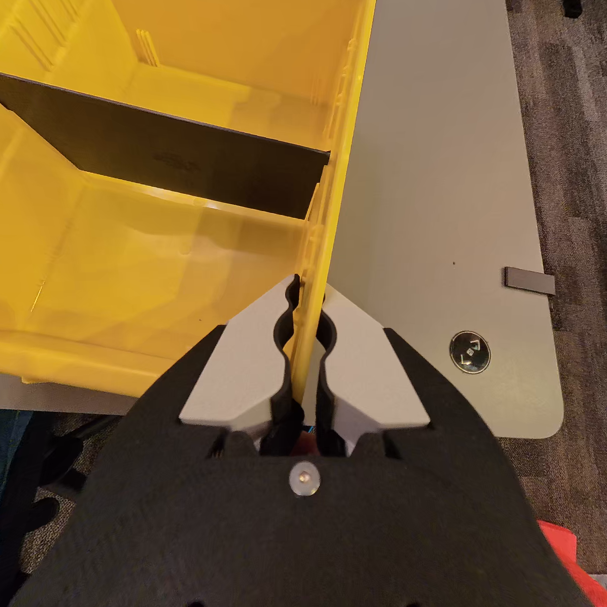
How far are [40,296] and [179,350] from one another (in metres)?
0.110

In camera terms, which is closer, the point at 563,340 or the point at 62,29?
the point at 62,29

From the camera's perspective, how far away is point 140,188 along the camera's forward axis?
209 mm

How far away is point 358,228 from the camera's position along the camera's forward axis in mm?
226

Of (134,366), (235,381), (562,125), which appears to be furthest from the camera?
(562,125)

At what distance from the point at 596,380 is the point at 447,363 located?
1238 millimetres

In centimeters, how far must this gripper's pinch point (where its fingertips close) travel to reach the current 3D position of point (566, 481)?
129.3

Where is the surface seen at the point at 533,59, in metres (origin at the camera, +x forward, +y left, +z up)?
(1.260, -1.137, 1.209)

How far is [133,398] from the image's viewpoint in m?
0.184

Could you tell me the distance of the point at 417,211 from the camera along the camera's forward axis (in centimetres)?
23.4

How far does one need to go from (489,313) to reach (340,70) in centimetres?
22.8

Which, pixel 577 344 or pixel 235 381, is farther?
pixel 577 344

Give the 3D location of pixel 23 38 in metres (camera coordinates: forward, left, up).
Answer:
(0.154, 0.170, 0.161)

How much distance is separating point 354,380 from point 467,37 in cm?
42.2

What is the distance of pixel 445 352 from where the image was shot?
0.208 meters

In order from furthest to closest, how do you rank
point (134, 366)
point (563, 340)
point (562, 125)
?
point (562, 125)
point (563, 340)
point (134, 366)

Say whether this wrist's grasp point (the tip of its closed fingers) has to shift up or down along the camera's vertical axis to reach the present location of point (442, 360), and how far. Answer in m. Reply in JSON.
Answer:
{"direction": "down", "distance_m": 0.061}

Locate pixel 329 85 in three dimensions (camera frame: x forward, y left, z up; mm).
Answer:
(226, -23, 193)

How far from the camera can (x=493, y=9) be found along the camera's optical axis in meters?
0.300

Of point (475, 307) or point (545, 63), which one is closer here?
point (475, 307)

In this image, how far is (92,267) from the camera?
195 mm

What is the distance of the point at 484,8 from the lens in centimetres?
30.0

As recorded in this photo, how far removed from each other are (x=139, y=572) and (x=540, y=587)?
61 mm

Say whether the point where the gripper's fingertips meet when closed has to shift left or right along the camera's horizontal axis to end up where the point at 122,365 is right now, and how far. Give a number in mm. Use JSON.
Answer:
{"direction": "left", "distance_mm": 100}

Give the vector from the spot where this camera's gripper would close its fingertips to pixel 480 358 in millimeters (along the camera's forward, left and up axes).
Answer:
(56, -144, -60)

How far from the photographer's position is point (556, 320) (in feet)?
3.208

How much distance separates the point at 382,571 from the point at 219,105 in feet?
1.008
